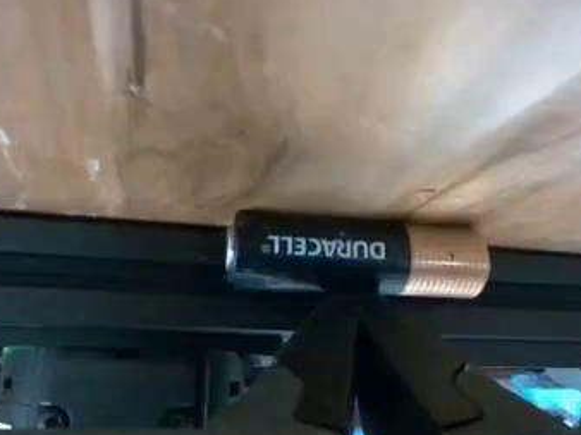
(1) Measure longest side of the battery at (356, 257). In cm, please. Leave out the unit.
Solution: 4.9
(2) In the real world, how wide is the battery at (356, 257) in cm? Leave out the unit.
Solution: 1.4
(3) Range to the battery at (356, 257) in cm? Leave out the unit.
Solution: 10.0
